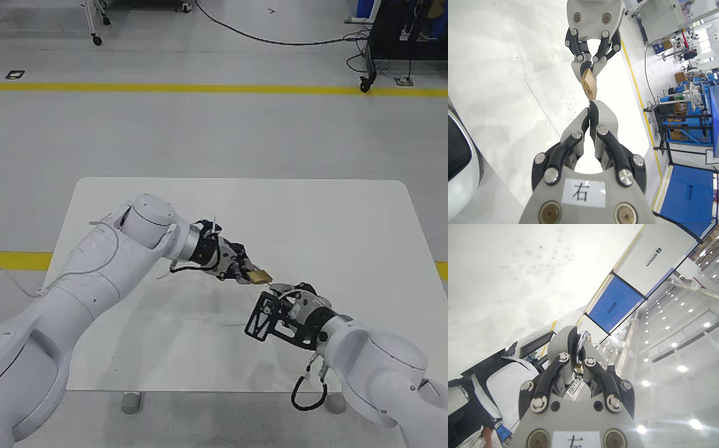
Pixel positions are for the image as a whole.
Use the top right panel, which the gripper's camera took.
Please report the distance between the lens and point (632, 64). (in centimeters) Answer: 210.3
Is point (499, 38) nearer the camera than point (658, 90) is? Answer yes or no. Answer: yes
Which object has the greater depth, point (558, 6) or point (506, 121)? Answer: point (558, 6)
